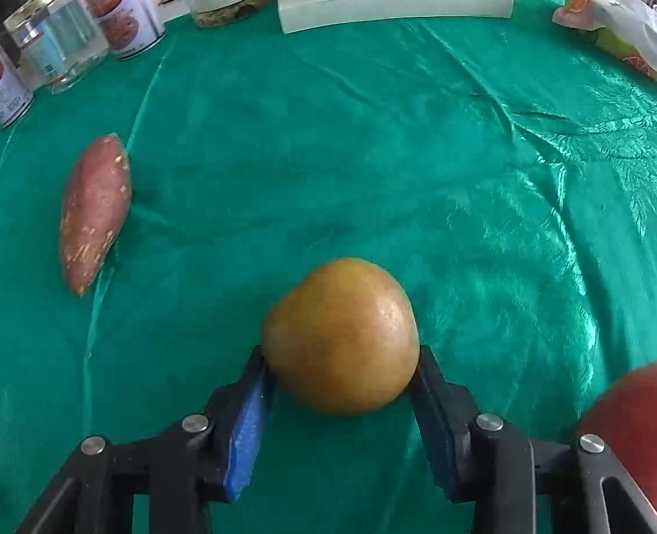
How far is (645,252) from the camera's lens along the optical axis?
0.13 metres

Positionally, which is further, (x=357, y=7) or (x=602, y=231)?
(x=357, y=7)

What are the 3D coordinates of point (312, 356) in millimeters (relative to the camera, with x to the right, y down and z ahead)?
(-4, 23, 89)

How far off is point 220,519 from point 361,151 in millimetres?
182

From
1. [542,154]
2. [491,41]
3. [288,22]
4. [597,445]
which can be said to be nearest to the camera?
[597,445]

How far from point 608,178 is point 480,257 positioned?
104 mm

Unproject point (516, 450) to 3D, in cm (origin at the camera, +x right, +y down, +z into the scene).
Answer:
(4.2, 4.1, 6.4)

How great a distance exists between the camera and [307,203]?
0.17 metres

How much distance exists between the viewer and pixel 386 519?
0.10m

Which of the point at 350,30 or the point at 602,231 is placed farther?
the point at 350,30

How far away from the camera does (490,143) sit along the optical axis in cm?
16.9

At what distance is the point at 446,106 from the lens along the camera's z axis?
0.607 feet

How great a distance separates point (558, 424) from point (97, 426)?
20.1 centimetres

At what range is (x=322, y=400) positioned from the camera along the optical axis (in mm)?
91

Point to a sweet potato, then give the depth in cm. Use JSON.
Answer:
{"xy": [94, 219], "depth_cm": 15.0}

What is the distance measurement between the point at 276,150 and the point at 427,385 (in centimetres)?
14.4

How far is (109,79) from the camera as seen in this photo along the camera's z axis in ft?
0.89

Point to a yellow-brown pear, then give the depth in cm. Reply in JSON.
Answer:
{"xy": [340, 350], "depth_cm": 8.7}

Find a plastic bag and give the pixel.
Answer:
[641,34]

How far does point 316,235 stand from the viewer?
15.8cm
